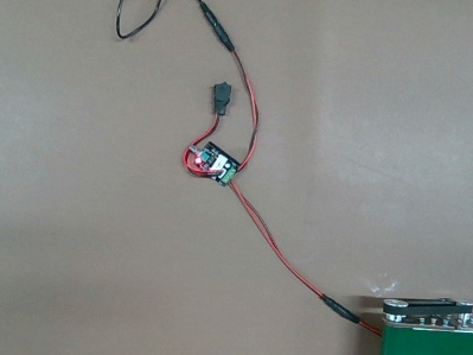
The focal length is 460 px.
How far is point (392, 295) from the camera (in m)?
0.60
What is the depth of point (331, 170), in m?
0.58
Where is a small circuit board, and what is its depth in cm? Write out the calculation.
Position in the image: (213, 160)
Endpoints: (199, 152), (233, 176)
Apparent size = √((233 − 199)² + (176 − 152)²) = 42 px
Actual size ≈ 5.1 cm
Depth = focal length × actual size ÷ apparent size = 460 × 5.1 ÷ 42 = 55.9 cm
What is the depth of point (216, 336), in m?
0.60
